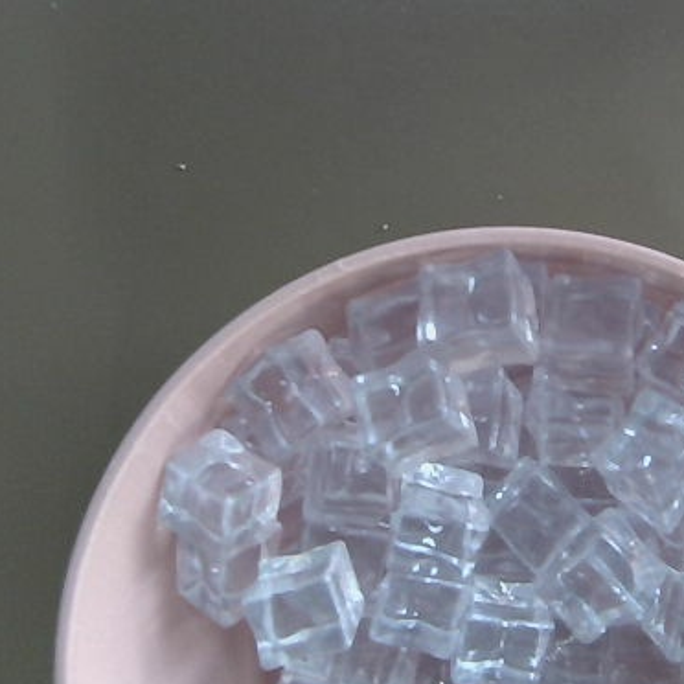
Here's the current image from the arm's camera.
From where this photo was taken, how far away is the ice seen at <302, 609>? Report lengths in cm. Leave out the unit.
21.8
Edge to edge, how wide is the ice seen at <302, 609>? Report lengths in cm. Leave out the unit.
2.9
